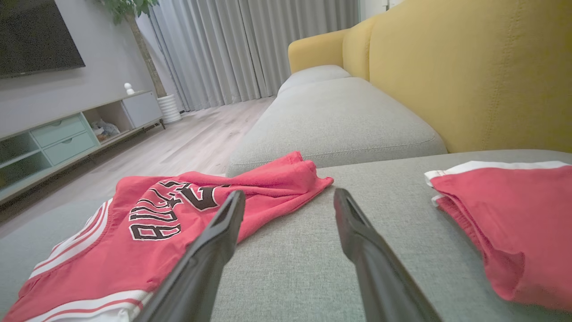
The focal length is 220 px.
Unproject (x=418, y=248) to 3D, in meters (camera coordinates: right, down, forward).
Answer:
(0.118, 0.062, 0.195)

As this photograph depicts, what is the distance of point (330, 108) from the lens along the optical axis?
717 mm

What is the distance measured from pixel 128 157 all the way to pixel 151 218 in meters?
2.208

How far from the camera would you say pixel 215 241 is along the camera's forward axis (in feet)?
0.250

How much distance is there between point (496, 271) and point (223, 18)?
3872 millimetres

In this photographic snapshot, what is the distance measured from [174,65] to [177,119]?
102.7 centimetres

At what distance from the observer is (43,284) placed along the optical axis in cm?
22.5

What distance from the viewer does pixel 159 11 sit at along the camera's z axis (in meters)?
3.090

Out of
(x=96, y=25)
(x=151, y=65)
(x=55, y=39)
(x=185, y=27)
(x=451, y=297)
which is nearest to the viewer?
(x=451, y=297)

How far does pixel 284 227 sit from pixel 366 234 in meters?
0.173

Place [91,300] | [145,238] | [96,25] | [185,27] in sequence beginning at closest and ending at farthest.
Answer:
[91,300]
[145,238]
[96,25]
[185,27]

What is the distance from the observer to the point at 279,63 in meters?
3.278

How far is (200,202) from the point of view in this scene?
0.968 ft

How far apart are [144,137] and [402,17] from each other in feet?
9.326

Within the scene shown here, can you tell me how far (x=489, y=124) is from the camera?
0.426 m

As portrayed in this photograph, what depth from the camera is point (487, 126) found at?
1.411 ft

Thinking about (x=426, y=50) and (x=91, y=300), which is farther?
(x=426, y=50)

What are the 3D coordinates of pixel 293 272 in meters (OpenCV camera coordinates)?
(0.007, 0.083, 0.196)

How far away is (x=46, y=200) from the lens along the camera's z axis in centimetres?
153.7

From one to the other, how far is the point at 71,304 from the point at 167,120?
131.04 inches

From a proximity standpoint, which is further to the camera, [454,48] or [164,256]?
[454,48]

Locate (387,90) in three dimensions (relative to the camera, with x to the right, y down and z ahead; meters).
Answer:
(0.459, -0.404, 0.994)

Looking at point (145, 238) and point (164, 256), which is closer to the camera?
point (164, 256)
